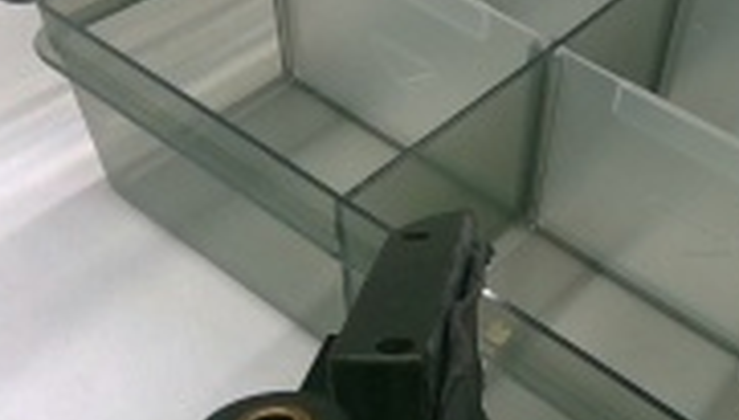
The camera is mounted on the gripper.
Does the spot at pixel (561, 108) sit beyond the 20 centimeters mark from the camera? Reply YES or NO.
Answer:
NO
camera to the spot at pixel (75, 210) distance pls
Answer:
17.9 centimeters
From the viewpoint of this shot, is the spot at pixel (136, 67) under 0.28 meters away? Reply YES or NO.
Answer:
YES
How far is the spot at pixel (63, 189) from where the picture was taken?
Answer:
18.3 centimeters
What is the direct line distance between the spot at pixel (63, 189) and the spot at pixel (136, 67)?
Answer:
5.1 centimeters
